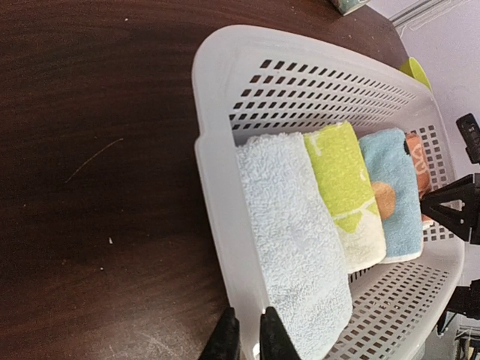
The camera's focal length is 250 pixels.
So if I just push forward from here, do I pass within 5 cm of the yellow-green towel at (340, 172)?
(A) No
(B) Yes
A
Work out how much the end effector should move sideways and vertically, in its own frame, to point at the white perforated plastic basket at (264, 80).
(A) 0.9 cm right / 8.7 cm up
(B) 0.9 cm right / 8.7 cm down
A
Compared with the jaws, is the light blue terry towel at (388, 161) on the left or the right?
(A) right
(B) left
A
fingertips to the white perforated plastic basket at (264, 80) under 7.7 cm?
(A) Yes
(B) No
B
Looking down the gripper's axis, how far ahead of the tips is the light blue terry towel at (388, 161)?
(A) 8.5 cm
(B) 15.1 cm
B
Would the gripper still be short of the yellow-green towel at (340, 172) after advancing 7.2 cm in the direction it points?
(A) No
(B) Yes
B
